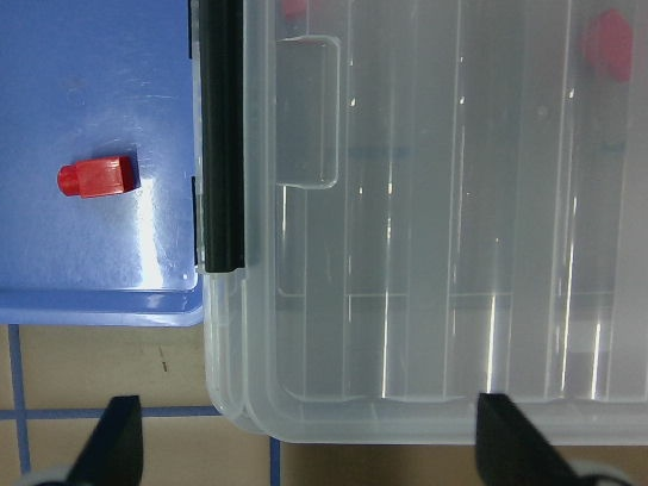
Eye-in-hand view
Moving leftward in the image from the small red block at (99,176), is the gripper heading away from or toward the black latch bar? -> away from
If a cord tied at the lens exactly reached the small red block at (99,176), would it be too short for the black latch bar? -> no
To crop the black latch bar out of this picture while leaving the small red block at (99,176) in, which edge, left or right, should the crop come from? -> right
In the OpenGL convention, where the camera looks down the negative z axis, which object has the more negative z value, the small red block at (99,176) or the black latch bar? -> the small red block
